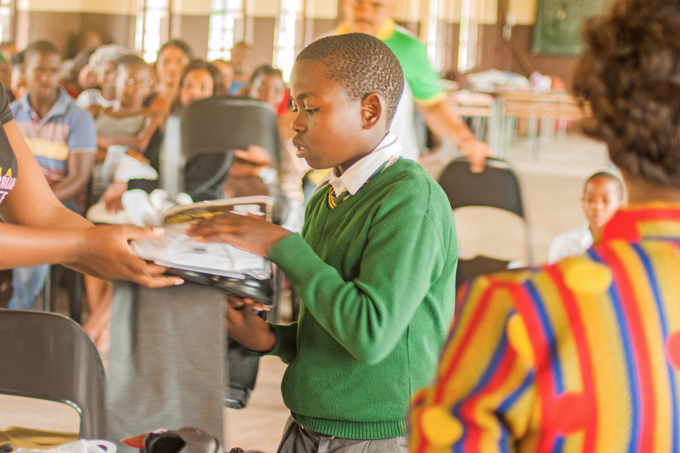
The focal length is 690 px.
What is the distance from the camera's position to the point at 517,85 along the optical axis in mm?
10914

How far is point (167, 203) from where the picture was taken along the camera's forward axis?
9.47ft

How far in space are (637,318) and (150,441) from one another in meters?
0.60

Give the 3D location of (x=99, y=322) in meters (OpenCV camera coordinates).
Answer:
(-1.11, 0.44, 3.19)

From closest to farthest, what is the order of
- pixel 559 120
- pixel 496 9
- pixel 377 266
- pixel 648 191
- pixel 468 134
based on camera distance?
1. pixel 648 191
2. pixel 377 266
3. pixel 468 134
4. pixel 559 120
5. pixel 496 9

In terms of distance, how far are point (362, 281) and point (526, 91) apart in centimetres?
1008

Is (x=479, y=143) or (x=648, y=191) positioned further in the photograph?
(x=479, y=143)

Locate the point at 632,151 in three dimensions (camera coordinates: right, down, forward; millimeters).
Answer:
(236, -60, 557)

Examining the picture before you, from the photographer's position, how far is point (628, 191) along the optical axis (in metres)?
0.59

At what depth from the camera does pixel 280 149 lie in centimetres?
302

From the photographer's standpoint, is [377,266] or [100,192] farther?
[100,192]

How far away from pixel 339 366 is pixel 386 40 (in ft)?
6.20

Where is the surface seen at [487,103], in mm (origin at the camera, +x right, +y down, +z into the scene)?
(1970, -1637, 9219)

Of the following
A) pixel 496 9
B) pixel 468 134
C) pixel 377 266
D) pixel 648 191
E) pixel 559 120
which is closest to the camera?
pixel 648 191

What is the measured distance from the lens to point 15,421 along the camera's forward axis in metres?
2.45

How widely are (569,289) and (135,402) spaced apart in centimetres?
78

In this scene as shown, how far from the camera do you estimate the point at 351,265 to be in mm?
1016

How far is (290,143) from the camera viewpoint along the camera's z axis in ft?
10.9

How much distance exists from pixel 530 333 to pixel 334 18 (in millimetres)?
14967

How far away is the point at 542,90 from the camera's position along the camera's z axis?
34.6ft

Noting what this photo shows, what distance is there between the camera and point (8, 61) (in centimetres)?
500

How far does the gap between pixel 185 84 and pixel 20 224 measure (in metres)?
2.35
